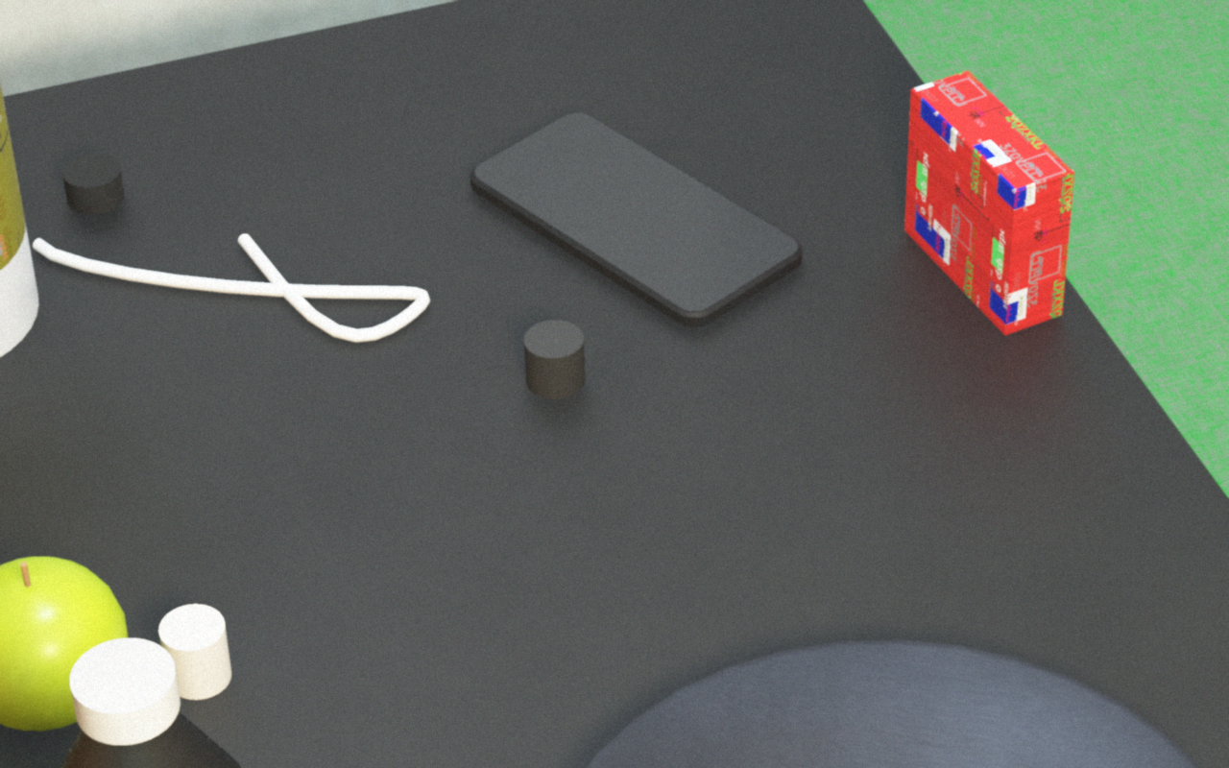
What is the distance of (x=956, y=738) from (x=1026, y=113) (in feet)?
6.07

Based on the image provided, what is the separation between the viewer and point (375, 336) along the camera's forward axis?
1.33 meters

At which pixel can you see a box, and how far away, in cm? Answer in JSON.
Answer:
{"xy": [988, 202], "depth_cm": 130.6}

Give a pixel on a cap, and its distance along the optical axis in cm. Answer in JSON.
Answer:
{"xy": [197, 650], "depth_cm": 116.8}

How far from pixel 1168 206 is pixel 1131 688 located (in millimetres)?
1702

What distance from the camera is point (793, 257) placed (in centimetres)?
136.1

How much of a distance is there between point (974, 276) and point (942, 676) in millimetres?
236

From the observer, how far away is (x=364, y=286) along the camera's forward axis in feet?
4.45

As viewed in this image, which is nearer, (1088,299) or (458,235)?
(458,235)

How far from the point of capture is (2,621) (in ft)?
3.74

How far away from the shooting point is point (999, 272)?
4.320ft

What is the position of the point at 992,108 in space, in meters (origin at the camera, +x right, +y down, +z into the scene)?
(0.154, -0.113, 1.324)

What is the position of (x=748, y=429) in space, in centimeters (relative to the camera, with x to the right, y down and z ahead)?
(5.3, 1.8, 129.0)

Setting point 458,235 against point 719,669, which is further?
point 458,235

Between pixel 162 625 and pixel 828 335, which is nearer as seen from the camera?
pixel 162 625

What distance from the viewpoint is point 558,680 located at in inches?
46.76

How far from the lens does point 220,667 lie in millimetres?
1180

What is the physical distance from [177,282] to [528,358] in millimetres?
165

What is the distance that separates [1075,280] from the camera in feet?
9.05
